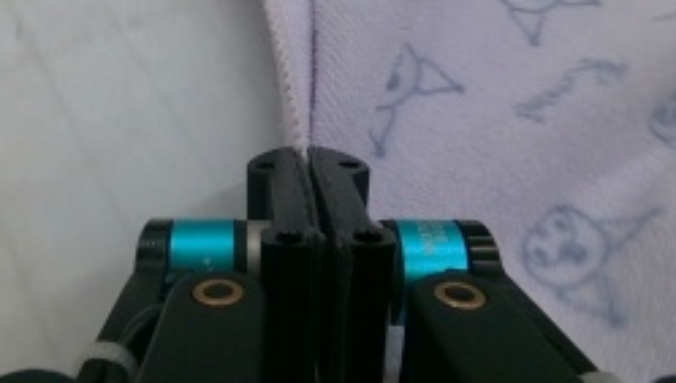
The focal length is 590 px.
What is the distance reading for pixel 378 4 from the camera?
5.50 inches

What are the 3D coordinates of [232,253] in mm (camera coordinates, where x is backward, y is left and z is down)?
(-80, 15, 9)

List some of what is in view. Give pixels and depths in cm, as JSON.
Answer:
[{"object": "lilac cloth", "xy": [549, 20], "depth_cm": 16.3}]

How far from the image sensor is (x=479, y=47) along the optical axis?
14.7cm

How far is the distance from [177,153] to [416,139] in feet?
0.159

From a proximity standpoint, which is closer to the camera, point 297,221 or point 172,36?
point 297,221

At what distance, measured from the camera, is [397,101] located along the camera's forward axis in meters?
0.127

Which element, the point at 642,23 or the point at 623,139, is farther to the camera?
the point at 642,23

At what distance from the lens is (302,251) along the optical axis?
0.076m

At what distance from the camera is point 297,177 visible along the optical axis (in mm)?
93

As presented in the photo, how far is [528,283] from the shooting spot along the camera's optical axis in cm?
10.7

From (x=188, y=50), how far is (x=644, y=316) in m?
0.103

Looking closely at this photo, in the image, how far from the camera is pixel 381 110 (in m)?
0.123

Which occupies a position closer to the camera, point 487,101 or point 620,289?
point 620,289

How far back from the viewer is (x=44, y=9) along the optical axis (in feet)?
0.417

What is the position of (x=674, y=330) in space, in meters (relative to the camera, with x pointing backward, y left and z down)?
(-0.108, -0.055, 0.023)

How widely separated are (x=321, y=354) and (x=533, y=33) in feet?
0.360

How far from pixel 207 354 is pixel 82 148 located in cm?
7.1
